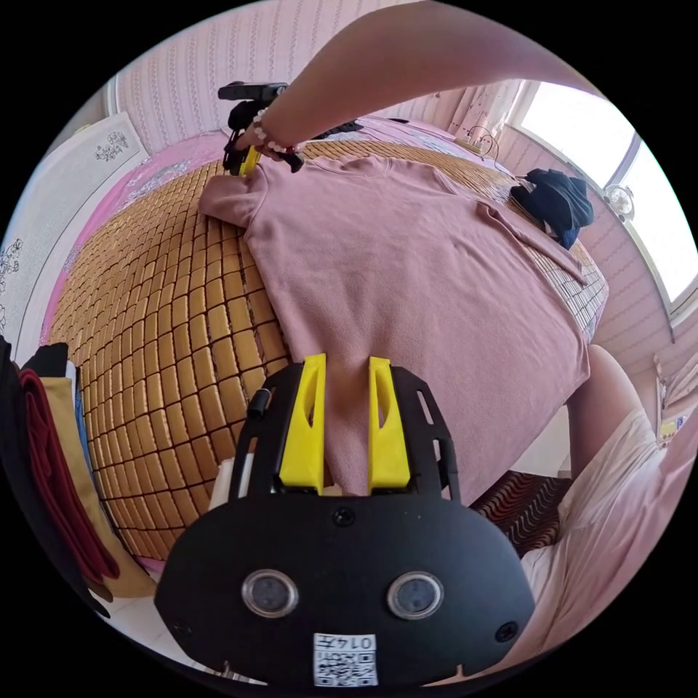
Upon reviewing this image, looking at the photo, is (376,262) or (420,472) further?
(376,262)

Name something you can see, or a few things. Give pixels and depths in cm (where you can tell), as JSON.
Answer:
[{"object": "pink shirt", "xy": [408, 262], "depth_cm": 23.9}, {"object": "bamboo mat", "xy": [161, 320]}, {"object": "window", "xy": [619, 153]}]

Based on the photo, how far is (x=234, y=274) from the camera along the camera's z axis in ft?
0.710

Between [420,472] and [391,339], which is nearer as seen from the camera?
[420,472]

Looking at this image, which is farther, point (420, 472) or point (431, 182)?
point (431, 182)

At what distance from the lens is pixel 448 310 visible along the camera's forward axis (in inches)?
8.84

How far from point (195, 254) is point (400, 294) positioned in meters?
0.298

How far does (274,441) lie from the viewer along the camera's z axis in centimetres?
7.0

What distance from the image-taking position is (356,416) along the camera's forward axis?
0.575 ft

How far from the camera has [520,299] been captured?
26.0 cm

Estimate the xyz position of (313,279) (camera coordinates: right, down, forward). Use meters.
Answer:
(-0.042, -0.082, 0.211)

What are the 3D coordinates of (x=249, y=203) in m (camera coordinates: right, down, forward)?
(-0.157, -0.232, 0.238)

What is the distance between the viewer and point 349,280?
0.713 ft

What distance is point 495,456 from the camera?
0.175 m

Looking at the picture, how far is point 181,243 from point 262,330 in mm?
251

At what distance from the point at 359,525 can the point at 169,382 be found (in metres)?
0.236

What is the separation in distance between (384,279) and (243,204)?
0.249 metres

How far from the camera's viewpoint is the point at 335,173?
32.3 cm
